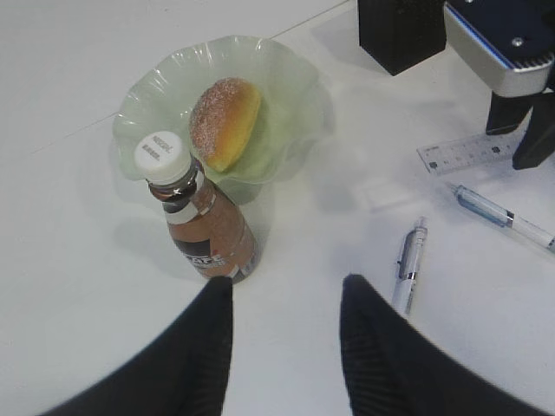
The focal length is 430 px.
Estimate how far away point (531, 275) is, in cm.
34.1
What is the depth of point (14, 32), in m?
0.69
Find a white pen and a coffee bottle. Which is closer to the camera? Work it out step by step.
White pen: pixel (413, 250), depth ≈ 35.9 cm
Coffee bottle: pixel (211, 231), depth ≈ 31.1 cm
Comparison: 31.1 < 35.9
Closer: coffee bottle
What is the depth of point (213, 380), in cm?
9.4
